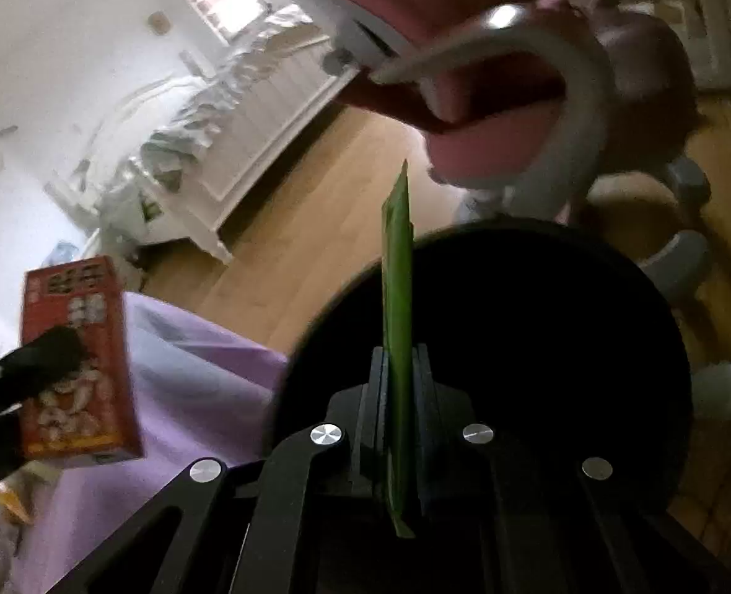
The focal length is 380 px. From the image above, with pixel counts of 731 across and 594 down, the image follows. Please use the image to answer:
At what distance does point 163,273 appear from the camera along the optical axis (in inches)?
95.10

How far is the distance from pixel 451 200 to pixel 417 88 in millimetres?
624

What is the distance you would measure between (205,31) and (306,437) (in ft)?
14.982

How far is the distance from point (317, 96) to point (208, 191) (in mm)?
938

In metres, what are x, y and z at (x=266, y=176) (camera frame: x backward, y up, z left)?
(-2.252, 0.738, 0.628)

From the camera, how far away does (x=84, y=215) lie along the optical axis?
272.4cm

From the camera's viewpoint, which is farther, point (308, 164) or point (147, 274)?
point (147, 274)

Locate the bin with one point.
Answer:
(546, 321)

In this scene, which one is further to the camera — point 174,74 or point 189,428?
point 174,74

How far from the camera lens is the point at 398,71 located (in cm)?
35.4

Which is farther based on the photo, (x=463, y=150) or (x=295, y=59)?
(x=295, y=59)

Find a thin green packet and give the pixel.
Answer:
(399, 290)

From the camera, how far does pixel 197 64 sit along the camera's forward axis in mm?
3307

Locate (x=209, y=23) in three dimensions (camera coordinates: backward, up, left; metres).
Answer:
(-3.126, 2.909, 1.770)

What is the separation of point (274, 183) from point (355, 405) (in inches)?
85.37

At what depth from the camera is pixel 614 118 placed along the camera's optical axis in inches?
11.57

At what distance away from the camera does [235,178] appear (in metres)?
1.801

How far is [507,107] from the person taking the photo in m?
0.422

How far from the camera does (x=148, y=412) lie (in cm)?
24.1
